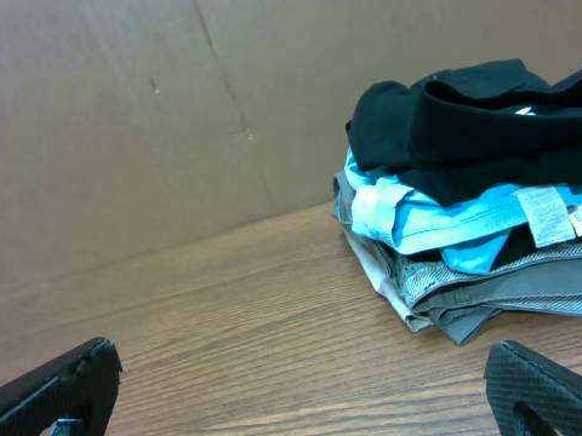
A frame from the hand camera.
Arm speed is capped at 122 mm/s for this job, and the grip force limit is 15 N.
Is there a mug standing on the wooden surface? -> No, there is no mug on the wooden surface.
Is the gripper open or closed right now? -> The gripper is open.
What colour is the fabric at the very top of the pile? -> The fabric at the top of the pile is black.
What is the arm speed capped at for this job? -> The arm speed is capped at 122 mm/s.
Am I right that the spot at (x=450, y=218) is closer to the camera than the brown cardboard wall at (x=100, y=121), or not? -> Yes.
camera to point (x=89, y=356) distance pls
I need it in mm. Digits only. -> 84
